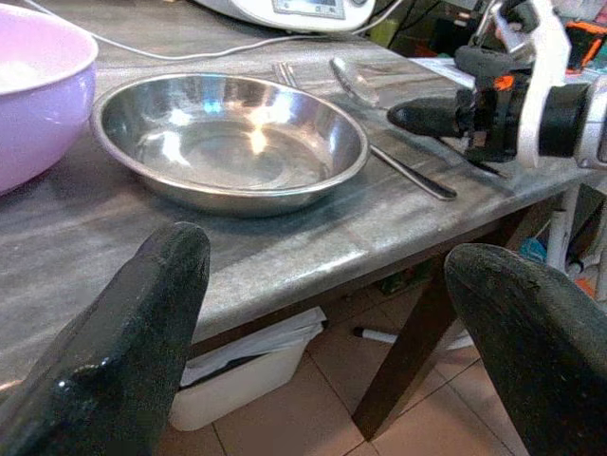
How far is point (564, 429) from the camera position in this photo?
63 millimetres

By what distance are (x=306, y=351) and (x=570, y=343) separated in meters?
0.99

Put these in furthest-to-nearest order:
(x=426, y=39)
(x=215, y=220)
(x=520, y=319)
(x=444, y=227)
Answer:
1. (x=426, y=39)
2. (x=444, y=227)
3. (x=215, y=220)
4. (x=520, y=319)

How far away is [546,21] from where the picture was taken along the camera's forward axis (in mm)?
255

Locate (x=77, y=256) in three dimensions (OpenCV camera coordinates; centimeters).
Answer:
(-10.3, 1.3, 17.1)

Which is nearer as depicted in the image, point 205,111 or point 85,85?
point 85,85

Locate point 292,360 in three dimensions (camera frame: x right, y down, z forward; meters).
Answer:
(-0.034, 0.293, 0.848)

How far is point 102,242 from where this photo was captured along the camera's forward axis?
0.18 meters

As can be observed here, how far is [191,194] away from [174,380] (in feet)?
0.39

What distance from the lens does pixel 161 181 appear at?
0.589 feet

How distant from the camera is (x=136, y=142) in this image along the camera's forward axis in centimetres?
22.3

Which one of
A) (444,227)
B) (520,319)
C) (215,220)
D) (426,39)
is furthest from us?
(426,39)

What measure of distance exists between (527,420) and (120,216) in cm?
18.9

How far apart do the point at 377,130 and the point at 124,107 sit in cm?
20.3

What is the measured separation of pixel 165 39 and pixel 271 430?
769 millimetres

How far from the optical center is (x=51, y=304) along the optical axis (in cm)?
15.1

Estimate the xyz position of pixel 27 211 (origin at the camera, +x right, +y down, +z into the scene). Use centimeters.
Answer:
(-13.6, -0.8, 18.5)

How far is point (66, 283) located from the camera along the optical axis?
0.16 m

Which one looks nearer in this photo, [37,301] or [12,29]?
[37,301]

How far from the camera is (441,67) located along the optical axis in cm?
61.5

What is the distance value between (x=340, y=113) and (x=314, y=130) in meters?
0.02

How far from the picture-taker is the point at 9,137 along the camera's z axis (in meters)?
0.15

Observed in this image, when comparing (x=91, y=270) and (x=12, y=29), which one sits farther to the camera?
(x=12, y=29)
